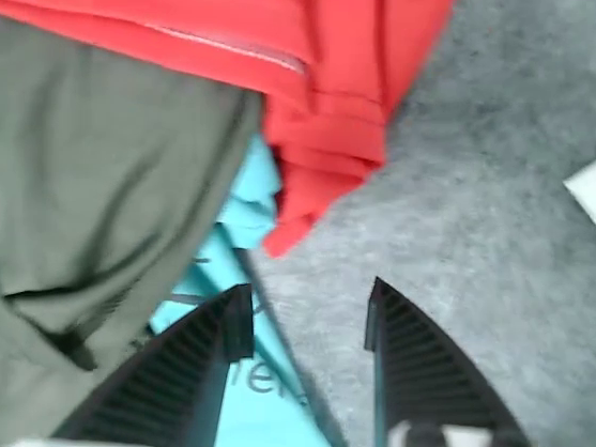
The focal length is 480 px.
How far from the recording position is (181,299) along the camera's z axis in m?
0.172

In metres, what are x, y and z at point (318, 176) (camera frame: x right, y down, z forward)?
(0.007, -0.016, 0.162)

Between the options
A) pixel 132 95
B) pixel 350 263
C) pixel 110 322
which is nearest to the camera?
pixel 132 95

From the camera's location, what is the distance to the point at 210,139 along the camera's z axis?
0.468ft

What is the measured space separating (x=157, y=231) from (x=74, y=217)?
0.025m

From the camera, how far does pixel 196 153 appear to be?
143 mm

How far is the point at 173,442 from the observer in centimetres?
8.1

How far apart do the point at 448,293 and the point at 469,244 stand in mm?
21

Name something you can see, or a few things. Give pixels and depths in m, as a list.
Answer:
- teal shirt (261, 397): 0.191 m
- olive shirt (69, 227): 0.145 m
- red shirt (314, 65): 0.144 m

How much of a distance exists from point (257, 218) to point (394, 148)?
5.8cm

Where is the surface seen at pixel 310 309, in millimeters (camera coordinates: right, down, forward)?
(5, 35, 198)

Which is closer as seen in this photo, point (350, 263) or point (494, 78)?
point (494, 78)

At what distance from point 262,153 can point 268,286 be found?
0.063 metres

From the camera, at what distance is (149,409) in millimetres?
86

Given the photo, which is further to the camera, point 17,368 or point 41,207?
point 17,368

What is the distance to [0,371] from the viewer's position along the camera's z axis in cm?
17.9

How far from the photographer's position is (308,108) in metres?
0.145

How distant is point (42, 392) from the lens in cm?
18.6
